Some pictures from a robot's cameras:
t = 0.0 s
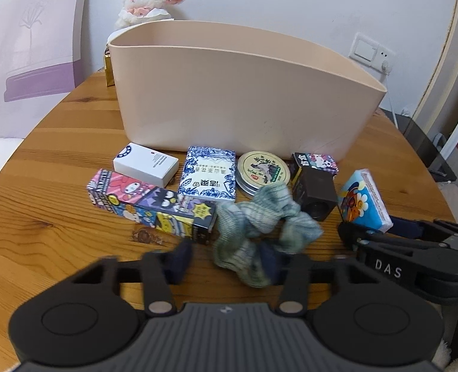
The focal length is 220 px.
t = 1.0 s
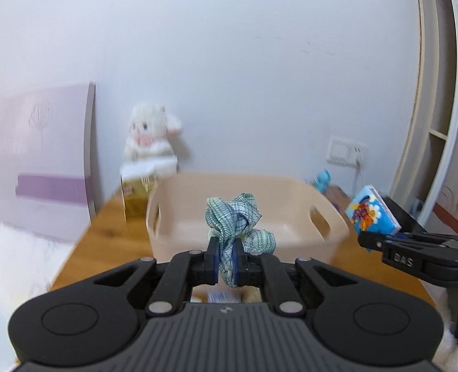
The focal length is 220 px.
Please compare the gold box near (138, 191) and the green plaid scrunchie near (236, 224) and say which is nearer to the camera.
green plaid scrunchie
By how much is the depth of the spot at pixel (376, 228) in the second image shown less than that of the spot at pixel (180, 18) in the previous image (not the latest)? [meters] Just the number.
0.262
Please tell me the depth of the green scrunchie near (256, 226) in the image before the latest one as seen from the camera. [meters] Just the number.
0.148
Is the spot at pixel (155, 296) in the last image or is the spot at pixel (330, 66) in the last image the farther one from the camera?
spot at pixel (330, 66) in the last image
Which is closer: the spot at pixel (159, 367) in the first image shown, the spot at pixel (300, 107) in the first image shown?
spot at pixel (159, 367) in the first image shown
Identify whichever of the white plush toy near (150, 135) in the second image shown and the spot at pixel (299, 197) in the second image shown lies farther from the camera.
white plush toy near (150, 135) in the second image shown
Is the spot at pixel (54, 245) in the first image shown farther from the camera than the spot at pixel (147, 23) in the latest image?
No.
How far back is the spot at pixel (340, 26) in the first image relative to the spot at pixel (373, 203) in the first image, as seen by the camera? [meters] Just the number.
0.291
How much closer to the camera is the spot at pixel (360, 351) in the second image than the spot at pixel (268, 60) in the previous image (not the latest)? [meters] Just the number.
0.110
